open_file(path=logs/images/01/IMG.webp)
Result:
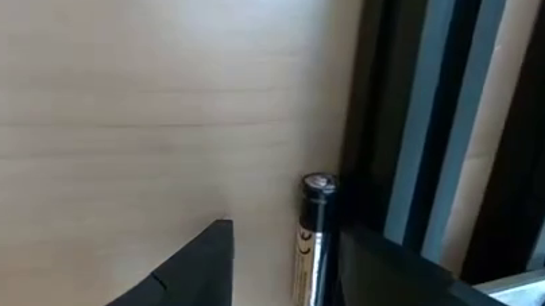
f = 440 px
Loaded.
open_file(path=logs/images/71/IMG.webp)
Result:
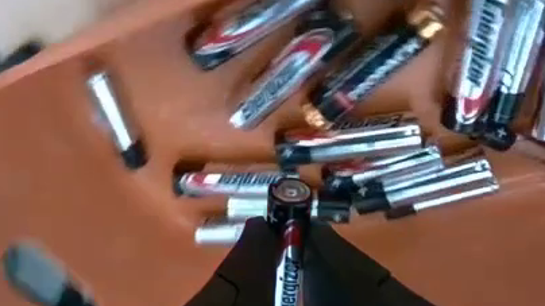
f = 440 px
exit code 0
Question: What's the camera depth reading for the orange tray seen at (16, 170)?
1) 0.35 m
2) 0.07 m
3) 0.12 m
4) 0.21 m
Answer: 3)

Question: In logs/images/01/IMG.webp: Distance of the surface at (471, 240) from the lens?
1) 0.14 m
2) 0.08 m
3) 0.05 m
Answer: 1)

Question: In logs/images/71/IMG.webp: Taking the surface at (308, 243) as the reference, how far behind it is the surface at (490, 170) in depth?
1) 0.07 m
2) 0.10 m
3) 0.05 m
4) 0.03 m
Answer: 1)

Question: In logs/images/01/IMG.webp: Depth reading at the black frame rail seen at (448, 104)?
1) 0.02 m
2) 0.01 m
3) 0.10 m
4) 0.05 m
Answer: 3)

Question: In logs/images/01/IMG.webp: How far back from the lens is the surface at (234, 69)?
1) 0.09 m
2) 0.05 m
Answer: 1)

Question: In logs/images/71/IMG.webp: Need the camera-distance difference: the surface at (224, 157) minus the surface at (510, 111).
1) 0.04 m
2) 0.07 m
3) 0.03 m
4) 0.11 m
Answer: 3)

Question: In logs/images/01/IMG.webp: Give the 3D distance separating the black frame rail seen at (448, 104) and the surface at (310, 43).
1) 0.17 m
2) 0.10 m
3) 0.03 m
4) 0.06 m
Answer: 3)

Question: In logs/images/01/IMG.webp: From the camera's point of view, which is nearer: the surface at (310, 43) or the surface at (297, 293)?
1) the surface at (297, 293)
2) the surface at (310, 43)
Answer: 2)

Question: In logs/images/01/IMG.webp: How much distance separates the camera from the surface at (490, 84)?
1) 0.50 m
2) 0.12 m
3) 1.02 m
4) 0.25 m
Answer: 2)

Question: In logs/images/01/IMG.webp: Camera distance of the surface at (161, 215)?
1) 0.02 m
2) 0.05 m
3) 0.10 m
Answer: 3)

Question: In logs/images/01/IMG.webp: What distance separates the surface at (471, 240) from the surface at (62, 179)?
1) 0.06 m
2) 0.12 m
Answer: 2)

